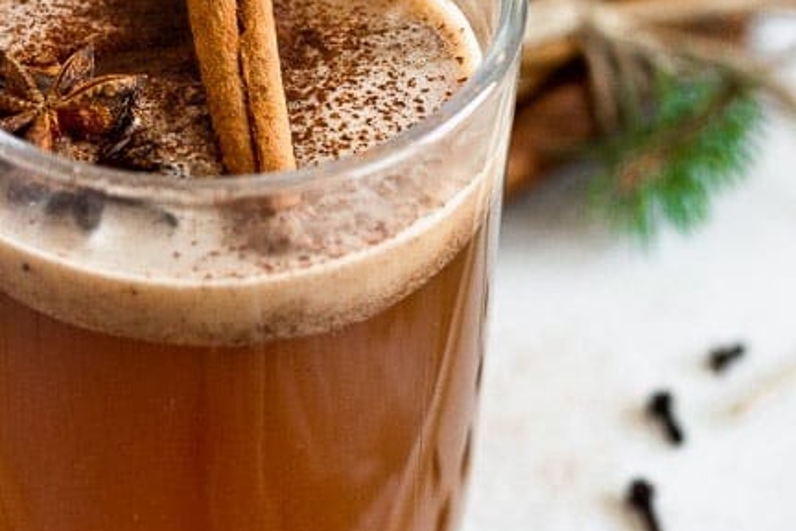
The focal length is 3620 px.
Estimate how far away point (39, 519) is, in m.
0.474
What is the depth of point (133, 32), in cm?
48.5
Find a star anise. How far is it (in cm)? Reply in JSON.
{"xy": [54, 98], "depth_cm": 46.5}
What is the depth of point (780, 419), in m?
0.568
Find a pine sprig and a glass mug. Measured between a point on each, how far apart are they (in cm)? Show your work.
Pine sprig: at (675, 150), depth ≈ 59.8 cm
Glass mug: at (172, 323), depth ≈ 44.6 cm
Difference in the image plane ≈ 8.6 cm
Depth difference = 59.8 − 44.6 = 15.2 cm
Distance = √(difference in the image plane² + depth difference²) = √(8.6² + 15.2²) = 17.5 cm
